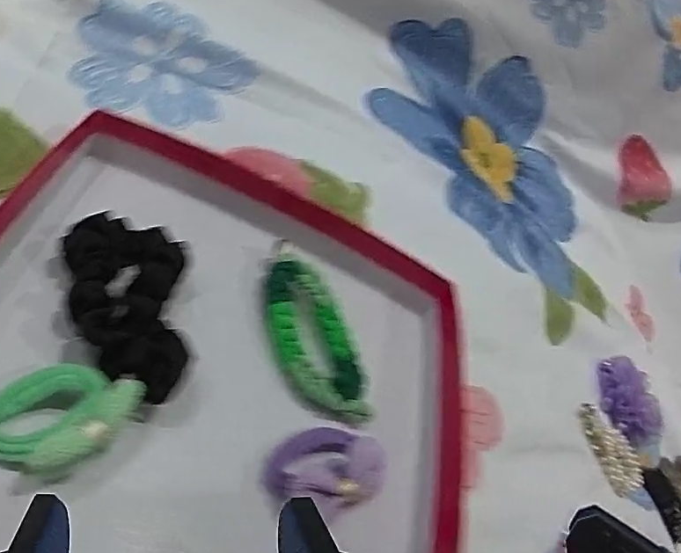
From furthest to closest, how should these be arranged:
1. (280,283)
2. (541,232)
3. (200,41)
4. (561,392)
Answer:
1. (541,232)
2. (561,392)
3. (200,41)
4. (280,283)

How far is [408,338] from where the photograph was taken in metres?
0.293

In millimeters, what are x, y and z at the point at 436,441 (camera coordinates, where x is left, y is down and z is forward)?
(-47, 73, 241)

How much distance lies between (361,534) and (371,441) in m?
0.038

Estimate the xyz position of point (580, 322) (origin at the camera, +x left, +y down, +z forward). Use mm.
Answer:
(-218, 30, 453)

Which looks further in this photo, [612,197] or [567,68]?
[612,197]

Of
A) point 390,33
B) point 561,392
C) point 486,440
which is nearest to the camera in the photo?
point 486,440

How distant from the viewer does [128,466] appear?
0.166 meters

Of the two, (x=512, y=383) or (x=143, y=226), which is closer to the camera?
(x=143, y=226)

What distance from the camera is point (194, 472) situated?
180 millimetres

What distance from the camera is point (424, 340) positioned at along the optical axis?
11.60 inches

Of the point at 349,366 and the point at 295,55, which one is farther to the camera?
the point at 295,55

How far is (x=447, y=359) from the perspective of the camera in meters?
0.270

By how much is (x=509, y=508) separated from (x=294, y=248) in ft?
0.594

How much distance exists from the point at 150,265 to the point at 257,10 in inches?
10.04

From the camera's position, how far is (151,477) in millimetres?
168

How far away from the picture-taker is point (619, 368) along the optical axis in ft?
1.426

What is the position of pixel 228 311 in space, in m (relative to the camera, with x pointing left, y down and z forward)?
(0.049, 0.015, 0.235)

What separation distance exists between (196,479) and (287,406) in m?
0.054

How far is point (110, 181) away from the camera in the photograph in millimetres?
241

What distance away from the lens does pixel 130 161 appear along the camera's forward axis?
254 millimetres

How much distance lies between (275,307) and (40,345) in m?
0.106

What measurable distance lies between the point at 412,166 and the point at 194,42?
17.5 centimetres
